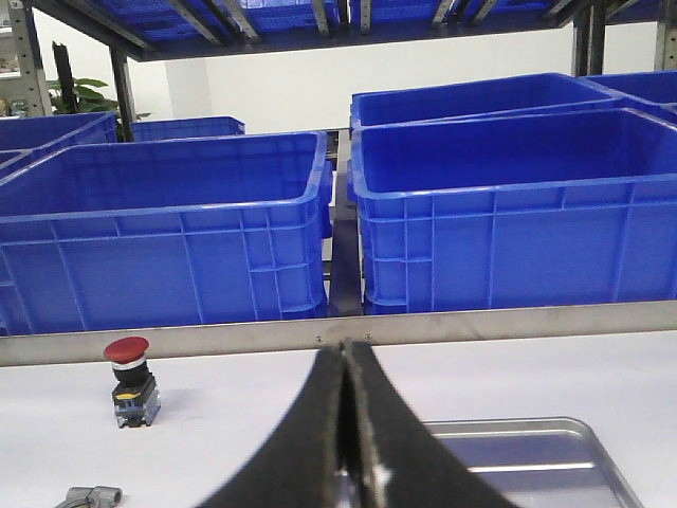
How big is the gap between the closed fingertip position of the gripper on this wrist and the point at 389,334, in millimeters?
485

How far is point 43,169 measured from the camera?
0.768 m

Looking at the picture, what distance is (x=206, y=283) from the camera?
586mm

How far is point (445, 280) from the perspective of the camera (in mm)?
577

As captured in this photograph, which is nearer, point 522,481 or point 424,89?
point 522,481

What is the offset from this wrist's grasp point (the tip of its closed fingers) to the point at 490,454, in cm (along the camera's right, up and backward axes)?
(11.7, -13.2, -29.0)

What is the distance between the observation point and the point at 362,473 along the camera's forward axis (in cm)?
7.7

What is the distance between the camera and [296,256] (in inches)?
22.41

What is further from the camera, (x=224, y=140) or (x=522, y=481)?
(x=224, y=140)

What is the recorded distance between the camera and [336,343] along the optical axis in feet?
1.962

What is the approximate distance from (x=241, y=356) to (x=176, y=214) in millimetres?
176

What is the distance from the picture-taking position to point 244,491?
65 mm

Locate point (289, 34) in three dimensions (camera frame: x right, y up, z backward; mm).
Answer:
(-206, 925, -2334)

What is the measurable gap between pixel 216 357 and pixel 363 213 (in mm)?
237

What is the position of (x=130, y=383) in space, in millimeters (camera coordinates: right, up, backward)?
(-184, -127, -472)

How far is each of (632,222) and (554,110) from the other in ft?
1.060

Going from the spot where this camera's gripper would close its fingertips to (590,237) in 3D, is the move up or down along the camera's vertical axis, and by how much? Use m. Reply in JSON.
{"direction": "up", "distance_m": 0.037}

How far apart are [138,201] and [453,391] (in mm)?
607

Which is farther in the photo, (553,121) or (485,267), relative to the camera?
(553,121)

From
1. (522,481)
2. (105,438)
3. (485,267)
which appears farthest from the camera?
(485,267)

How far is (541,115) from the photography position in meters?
0.795

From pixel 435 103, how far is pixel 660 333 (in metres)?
0.661

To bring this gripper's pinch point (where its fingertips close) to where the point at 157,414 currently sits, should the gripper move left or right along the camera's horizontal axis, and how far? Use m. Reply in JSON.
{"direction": "left", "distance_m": 0.173}

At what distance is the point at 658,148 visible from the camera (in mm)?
693

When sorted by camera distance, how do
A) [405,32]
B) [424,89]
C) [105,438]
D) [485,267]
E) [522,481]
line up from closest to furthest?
[522,481]
[105,438]
[485,267]
[424,89]
[405,32]

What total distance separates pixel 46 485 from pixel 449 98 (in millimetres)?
948

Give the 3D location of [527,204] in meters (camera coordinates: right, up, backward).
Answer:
(0.196, 0.038, -0.533)
